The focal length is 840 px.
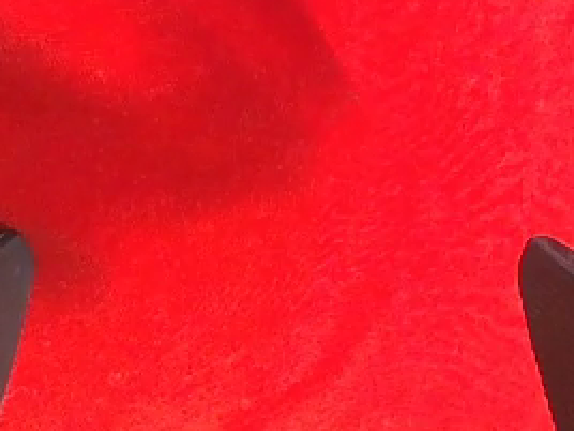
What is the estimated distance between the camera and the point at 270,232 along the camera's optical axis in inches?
6.39

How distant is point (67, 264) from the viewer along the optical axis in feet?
0.48

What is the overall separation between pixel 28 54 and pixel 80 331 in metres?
0.05

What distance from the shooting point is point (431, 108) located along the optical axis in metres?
0.17

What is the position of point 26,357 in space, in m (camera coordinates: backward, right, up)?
(-0.150, -0.046, -0.025)

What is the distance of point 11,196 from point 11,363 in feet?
0.10

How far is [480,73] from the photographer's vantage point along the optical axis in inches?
6.57

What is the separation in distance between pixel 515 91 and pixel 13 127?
10.0cm

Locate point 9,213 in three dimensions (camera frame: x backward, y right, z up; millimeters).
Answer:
(-139, -46, 0)

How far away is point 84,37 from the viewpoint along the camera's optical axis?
0.423 ft

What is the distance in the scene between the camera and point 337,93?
0.507 ft

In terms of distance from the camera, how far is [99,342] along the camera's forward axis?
15.7cm

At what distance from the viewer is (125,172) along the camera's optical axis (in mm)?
144

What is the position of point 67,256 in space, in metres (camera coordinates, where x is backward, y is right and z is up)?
(-0.147, -0.038, -0.007)

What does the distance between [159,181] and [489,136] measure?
71 millimetres

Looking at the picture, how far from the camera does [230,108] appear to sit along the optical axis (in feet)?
0.48
